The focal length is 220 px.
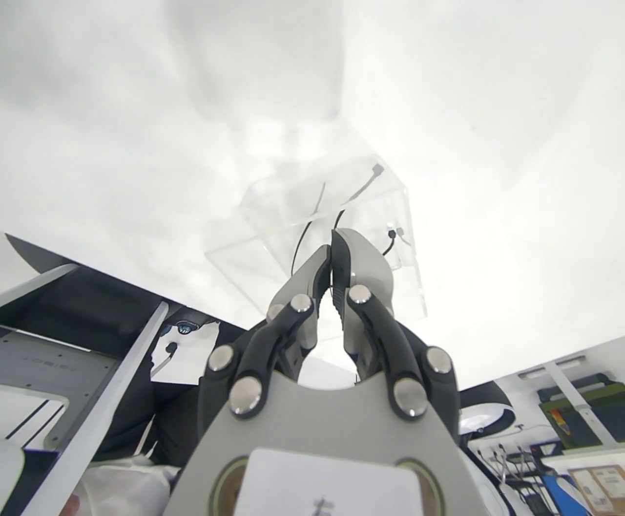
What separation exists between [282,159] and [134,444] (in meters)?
1.074

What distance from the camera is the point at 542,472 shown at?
106.07 inches

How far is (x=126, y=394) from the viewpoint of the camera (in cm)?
69.0

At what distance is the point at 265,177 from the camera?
125 millimetres

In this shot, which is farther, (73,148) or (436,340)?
(436,340)

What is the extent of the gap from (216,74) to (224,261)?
11.6 centimetres

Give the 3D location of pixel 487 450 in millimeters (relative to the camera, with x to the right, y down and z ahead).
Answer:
(1928, 2579, 2681)

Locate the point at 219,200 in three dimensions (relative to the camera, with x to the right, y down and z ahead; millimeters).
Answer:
(-69, -25, 133)

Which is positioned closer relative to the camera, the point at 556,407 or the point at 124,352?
the point at 124,352

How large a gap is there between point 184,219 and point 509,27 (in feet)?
0.624

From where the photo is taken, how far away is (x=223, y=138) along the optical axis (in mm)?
112

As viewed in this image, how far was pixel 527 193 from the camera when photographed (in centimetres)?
13.4

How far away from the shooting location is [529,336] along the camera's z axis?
23.7cm

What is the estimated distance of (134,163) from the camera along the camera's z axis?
0.391 feet

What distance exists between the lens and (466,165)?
0.403ft

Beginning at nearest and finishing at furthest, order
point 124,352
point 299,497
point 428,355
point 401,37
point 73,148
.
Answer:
point 299,497, point 428,355, point 401,37, point 73,148, point 124,352

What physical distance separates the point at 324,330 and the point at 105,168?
20.5 cm

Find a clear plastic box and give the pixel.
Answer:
(407,276)
